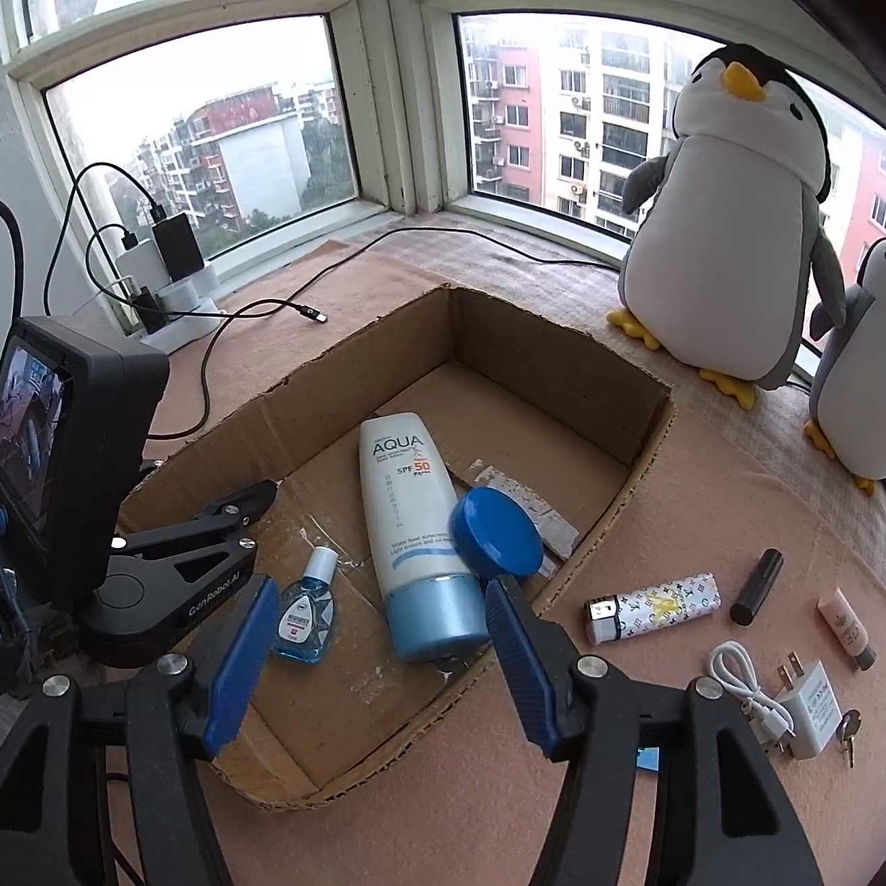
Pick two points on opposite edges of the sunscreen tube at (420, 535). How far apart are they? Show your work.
True size ≈ 3.8 cm
Edges: (371, 548), (449, 528)
Size in the image = √((449 − 371)² + (548 − 528)²) = 81 px
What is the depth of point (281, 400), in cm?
22.7
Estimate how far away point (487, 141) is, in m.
0.422
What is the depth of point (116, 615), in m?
0.115
